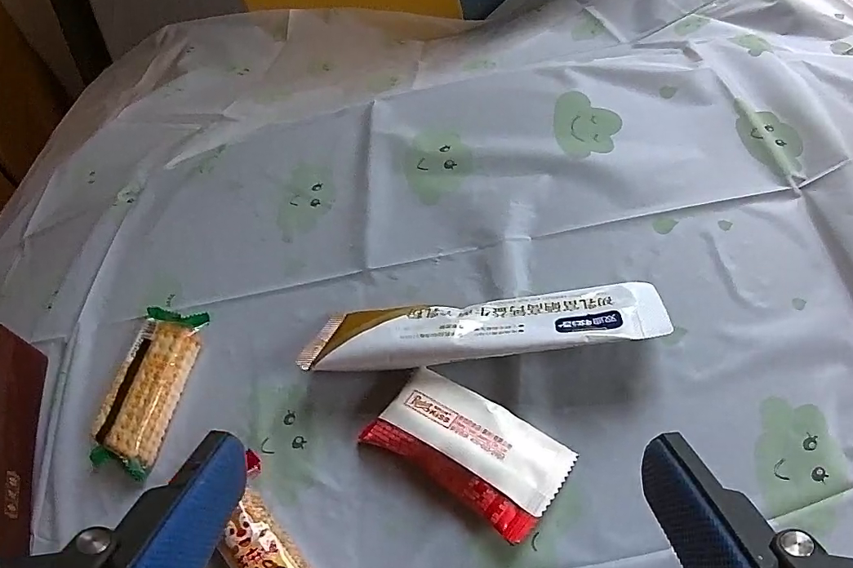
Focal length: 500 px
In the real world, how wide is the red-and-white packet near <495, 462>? About 1.6 inches, judging by the image.
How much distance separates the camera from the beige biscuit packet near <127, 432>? Maybe 9.2 inches.
